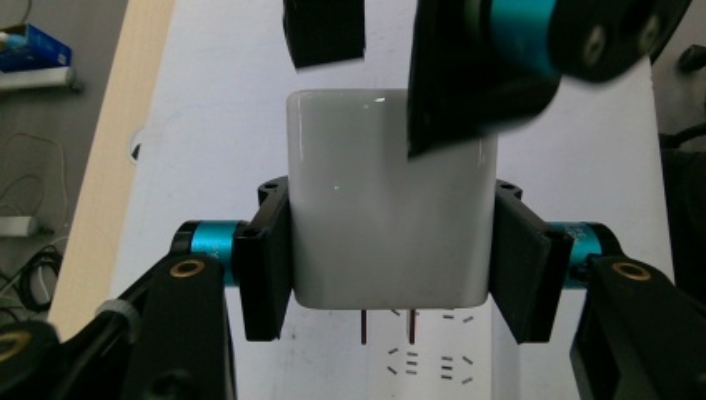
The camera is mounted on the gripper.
Query: Looking at this photo, would you say the white USB charger at (387, 220) is nearer to the camera than the point at (495, 322)? True or false?
Result: True
Query: Estimate how far from the lens the point at (114, 34) is. Answer in centimetres. Use a full sentence.
Result: The point at (114, 34) is at a depth of 153.0 centimeters.
Query: Distance of the white USB charger at (387, 220) relative to the point at (495, 322), in centimetres? Use a full sentence.
Result: The Euclidean distance from the point at (495, 322) to the white USB charger at (387, 220) measures 24.4 centimeters.
